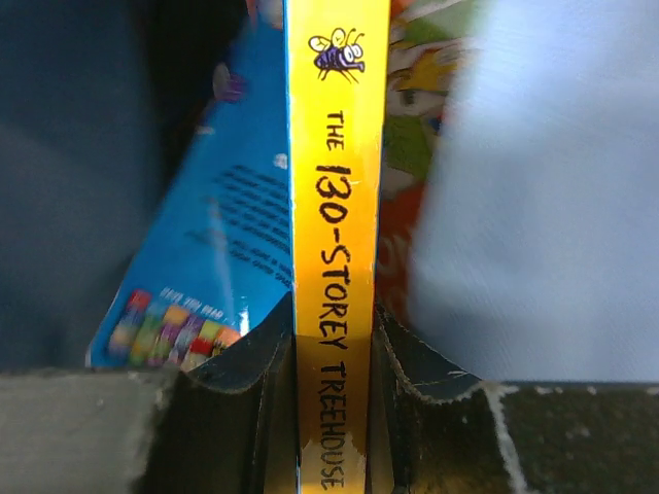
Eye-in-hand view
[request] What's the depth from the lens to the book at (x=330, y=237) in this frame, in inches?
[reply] 3.7 inches
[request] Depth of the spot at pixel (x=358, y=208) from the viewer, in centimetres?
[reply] 9.1 centimetres
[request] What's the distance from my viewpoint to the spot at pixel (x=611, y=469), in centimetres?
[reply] 2.9 centimetres
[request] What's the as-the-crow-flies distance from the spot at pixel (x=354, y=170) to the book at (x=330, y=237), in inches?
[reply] 0.6 inches
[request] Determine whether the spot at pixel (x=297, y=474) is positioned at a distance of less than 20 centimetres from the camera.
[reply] yes
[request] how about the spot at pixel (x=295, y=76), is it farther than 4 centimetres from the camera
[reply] yes
